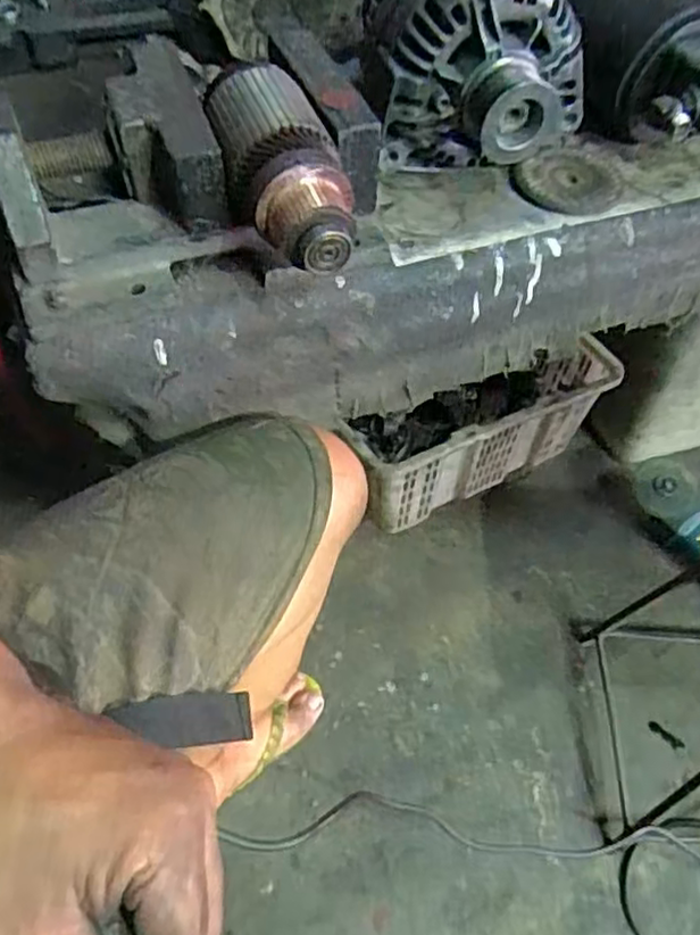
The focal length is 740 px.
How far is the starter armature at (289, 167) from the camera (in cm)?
48.5
